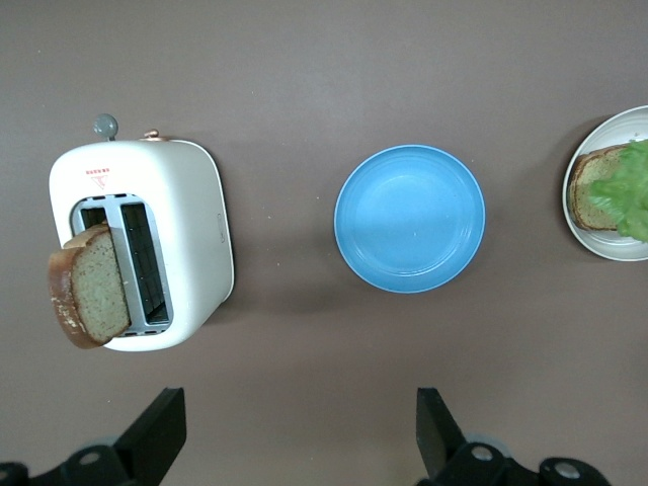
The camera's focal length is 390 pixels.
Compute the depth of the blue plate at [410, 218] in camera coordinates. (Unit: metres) I'd say 0.535 metres.
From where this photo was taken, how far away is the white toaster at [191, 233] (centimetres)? I'd estimate 41.4 centimetres.
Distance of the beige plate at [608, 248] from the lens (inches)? It's roughly 20.7 inches from the lens.
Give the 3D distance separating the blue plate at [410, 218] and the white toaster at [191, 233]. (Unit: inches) Looks like 11.2 inches.
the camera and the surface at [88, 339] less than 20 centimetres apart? No.
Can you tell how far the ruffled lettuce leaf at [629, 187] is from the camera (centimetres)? It's 44.5 centimetres away.
